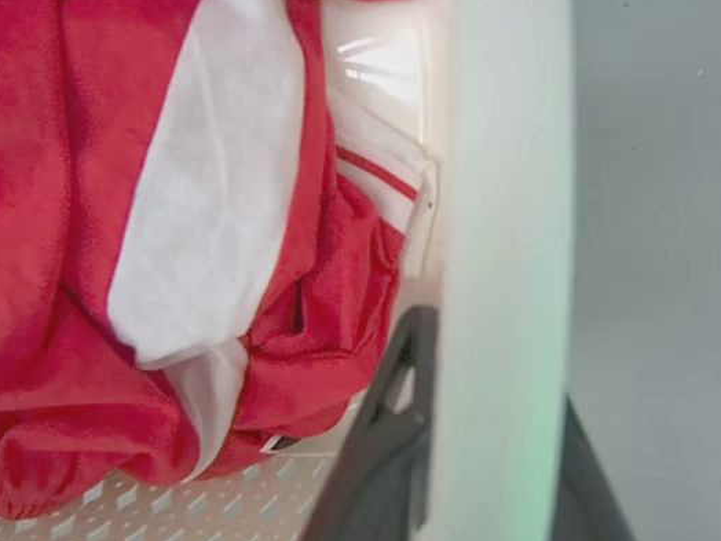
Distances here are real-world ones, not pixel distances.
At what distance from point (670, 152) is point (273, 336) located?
175 millimetres

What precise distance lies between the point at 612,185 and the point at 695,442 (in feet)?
0.393

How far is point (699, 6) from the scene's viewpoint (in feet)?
0.814

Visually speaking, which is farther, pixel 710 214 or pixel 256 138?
pixel 710 214

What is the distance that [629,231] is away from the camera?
0.272 meters

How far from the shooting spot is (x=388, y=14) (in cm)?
19.9

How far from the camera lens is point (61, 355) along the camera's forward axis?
0.191m

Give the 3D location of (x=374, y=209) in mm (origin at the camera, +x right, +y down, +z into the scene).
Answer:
(4, -19, 206)

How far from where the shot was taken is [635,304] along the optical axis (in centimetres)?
27.6

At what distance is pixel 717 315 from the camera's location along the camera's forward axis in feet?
0.878

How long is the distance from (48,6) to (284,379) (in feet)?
0.383

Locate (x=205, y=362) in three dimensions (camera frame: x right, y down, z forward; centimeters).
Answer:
(-4.4, 2.6, 20.1)

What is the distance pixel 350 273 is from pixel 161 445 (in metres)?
0.073

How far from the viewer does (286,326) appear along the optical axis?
21.1 centimetres

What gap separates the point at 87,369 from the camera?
0.192 m

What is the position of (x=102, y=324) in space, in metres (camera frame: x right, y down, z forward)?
(-0.070, 0.015, 0.194)

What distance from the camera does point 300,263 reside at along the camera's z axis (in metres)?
0.195

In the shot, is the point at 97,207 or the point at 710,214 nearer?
the point at 97,207

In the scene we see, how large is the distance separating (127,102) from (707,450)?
0.262 m
